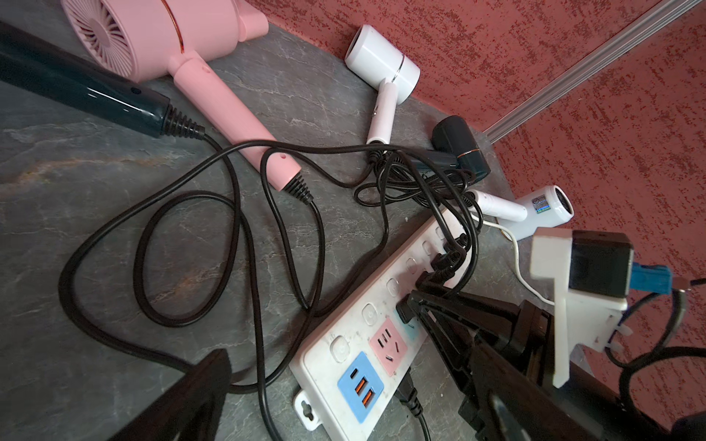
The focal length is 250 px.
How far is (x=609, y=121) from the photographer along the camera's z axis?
55.9 cm

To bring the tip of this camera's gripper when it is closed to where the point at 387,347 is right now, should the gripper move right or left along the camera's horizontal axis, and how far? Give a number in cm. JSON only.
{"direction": "right", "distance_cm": 3.3}

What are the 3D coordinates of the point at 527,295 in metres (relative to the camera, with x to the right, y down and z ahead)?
(0.342, 0.138, 0.479)

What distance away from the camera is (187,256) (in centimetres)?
18.9

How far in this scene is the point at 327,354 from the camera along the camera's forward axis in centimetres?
18.9

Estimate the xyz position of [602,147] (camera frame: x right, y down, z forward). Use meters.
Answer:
(0.578, -0.152, 0.566)

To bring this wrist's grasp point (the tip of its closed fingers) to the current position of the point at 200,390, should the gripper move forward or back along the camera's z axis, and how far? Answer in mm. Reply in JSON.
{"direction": "back", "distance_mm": 17}

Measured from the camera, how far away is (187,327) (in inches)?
6.80

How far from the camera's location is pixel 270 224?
0.24 meters

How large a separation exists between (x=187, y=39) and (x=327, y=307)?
249 millimetres

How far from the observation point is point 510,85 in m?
0.60

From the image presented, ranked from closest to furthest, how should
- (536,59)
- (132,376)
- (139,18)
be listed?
(132,376) → (139,18) → (536,59)

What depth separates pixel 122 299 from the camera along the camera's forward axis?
16.0 centimetres

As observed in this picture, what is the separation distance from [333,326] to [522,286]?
0.45 metres

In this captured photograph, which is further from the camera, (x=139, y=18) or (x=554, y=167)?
(x=554, y=167)

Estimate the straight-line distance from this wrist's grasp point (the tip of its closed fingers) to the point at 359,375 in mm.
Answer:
122

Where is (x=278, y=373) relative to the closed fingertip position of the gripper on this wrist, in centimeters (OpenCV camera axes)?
(-5.4, 5.8, 9.0)

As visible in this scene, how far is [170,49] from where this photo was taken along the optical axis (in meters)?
0.20

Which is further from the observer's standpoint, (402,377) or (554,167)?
(554,167)

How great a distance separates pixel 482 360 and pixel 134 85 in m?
0.27

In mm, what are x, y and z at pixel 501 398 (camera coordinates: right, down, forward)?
(48, 53, 78)

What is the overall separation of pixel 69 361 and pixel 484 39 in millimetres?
667

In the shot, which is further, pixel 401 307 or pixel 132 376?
pixel 401 307

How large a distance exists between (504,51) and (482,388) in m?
0.63

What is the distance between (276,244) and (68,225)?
135mm

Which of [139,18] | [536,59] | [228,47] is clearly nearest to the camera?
[139,18]

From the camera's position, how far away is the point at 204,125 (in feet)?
0.78
